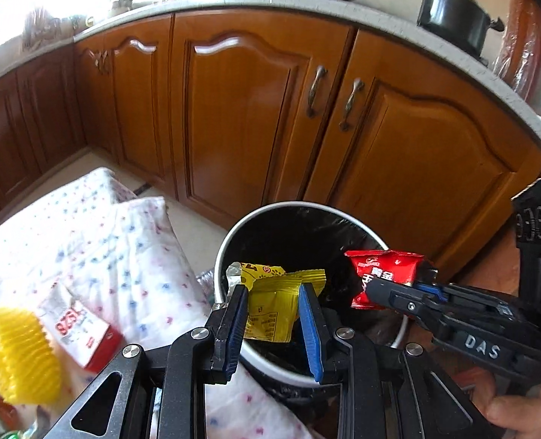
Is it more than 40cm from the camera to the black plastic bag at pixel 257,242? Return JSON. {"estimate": false}
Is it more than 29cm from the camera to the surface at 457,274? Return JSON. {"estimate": true}
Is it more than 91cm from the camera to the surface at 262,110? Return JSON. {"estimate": false}
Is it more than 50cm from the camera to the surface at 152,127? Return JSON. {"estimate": true}
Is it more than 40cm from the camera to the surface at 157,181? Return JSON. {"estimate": true}
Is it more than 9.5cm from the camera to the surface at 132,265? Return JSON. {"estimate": true}
